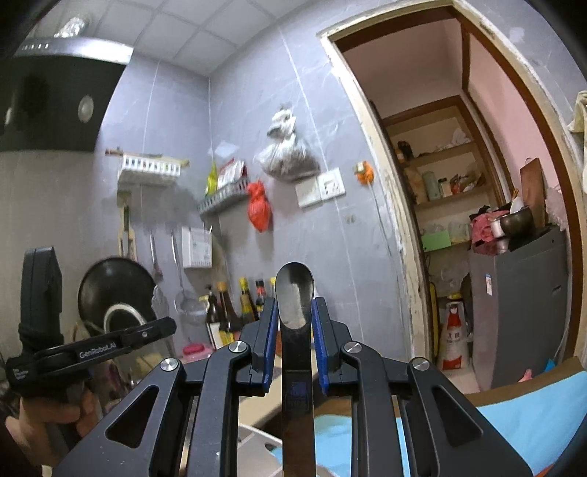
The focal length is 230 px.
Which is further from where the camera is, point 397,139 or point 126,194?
point 397,139

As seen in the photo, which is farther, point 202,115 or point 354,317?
point 202,115

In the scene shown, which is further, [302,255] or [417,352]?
[302,255]

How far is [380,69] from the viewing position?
1301 millimetres

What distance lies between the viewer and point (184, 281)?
2.678 feet

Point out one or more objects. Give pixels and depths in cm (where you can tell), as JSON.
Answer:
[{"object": "steel utensil", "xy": [294, 304], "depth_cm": 12.1}, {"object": "blue cloth", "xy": [525, 415]}]

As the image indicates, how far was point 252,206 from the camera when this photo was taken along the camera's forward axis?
0.797 m

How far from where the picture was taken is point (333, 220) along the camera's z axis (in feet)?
2.308

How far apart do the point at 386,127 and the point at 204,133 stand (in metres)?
1.526

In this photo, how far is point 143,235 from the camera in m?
0.715

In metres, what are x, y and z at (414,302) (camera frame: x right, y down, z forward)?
(0.356, 0.166, 0.573)

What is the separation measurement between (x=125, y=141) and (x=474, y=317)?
203.7 centimetres

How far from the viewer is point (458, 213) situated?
1.474 metres

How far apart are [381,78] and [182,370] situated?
7.024 ft

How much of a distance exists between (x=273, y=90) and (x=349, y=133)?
1.471ft

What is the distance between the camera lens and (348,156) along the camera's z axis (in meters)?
0.662

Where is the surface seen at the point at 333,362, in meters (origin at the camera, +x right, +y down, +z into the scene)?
(0.016, 0.044, 0.075)

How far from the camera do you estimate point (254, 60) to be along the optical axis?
883 millimetres
